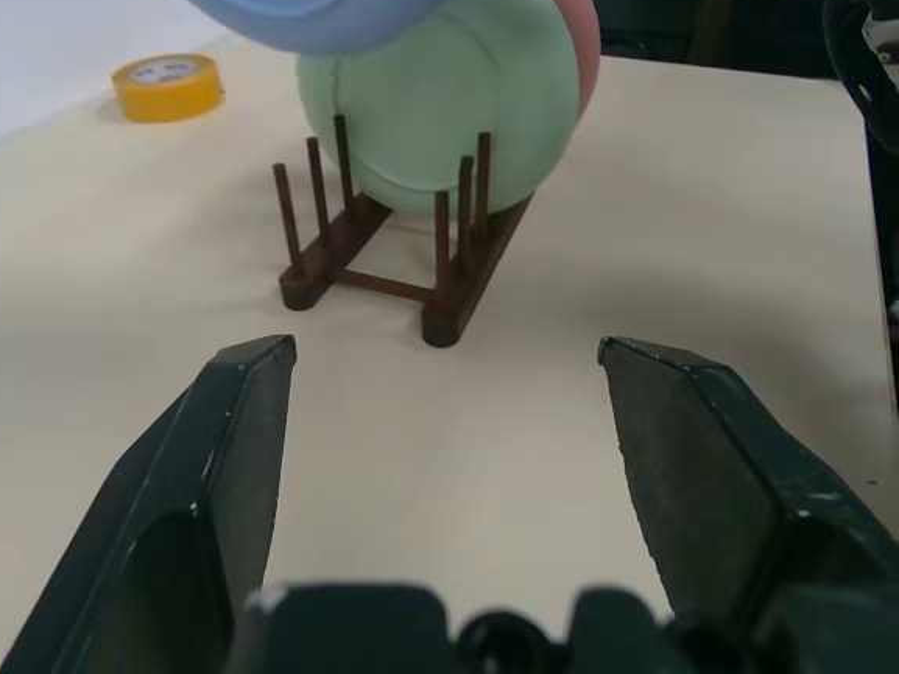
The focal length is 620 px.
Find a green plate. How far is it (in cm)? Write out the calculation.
Location: (488, 66)
Edge pixels: (352, 166), (566, 30)
Size in the image = sqrt((566 - 352)^2 + (166 - 30)^2) = 254 px
True size ≈ 14.3 cm
Depth = focal length * true size / size in the image = 620 * 14.3 / 254 = 34.9 cm
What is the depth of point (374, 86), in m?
0.345
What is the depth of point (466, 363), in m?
0.319
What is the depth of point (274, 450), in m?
0.086
